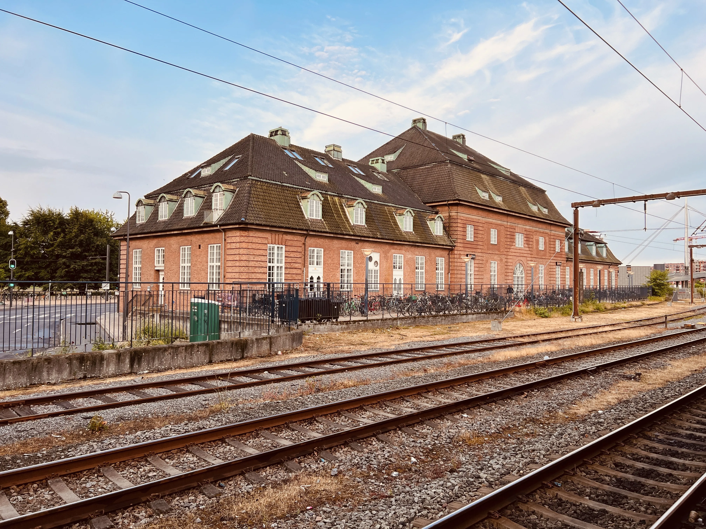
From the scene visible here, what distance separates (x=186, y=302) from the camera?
1558 centimetres

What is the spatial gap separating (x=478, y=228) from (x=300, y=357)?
29.4m

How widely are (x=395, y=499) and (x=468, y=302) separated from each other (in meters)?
24.2

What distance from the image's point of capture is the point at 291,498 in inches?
194

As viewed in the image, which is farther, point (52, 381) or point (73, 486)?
point (52, 381)

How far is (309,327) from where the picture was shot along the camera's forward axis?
64.6 ft

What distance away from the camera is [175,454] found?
6.03 meters

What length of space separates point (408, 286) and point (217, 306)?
1910 cm

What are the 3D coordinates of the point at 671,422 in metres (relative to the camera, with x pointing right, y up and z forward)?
(5.09, -2.53, 7.64)

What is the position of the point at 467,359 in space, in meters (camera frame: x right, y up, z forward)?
(3.31, -2.73, 13.78)

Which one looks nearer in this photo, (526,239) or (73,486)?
(73,486)

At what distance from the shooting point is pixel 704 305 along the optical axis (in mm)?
47375

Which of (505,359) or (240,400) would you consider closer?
(240,400)

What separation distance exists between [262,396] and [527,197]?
4507 cm

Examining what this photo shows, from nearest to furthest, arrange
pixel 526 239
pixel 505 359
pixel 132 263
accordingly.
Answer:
pixel 505 359 → pixel 132 263 → pixel 526 239

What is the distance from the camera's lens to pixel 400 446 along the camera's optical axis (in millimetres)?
6555

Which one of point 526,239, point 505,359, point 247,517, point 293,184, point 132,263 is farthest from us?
point 526,239

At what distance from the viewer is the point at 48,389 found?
393 inches

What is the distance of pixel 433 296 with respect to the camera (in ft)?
87.1

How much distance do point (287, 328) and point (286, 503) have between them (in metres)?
12.4

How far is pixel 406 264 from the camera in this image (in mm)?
34500

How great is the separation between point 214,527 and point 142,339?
10.3 metres

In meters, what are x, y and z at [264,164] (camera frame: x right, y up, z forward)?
(-5.31, 5.99, 28.66)
